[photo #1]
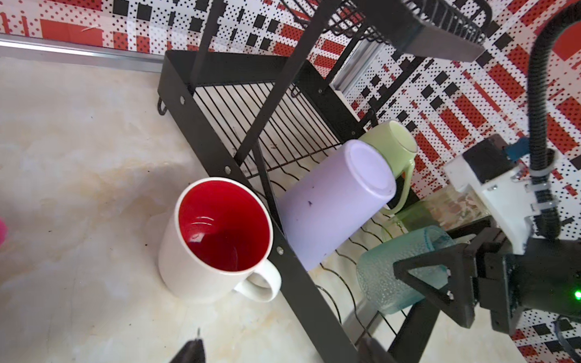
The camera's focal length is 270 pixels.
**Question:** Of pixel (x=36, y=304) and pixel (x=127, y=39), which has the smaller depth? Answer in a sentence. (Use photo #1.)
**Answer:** Pretty sure it's pixel (x=36, y=304).

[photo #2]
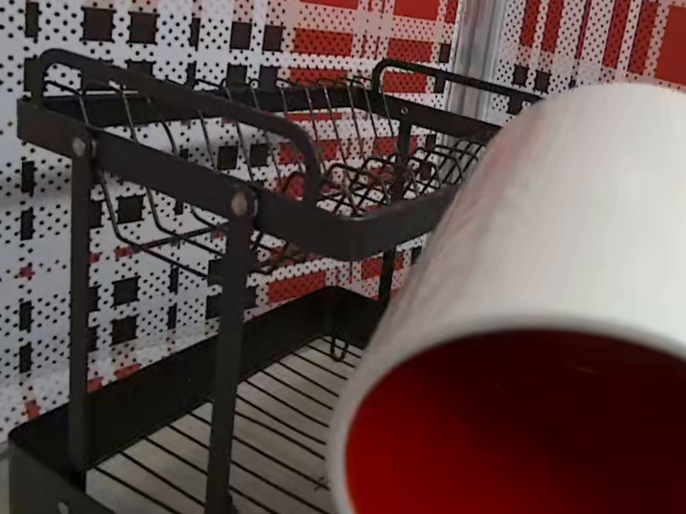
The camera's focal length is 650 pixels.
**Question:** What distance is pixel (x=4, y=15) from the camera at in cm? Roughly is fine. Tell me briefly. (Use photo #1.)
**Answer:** Close to 32 cm.

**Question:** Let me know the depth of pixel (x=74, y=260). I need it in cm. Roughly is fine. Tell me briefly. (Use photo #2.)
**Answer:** About 36 cm from the camera.

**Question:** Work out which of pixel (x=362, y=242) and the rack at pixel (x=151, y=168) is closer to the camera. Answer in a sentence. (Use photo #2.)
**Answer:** Pixel (x=362, y=242) is the nearer one.

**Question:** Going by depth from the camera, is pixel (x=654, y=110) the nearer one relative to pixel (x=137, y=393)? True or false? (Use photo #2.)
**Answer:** True.

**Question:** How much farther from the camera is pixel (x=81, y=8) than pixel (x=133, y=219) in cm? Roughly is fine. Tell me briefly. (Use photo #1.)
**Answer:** About 9 cm.

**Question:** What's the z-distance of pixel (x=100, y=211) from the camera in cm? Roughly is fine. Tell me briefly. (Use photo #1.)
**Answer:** Maybe 25 cm.

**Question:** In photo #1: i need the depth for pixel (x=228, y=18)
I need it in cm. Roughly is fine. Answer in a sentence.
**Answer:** The depth is 48 cm.

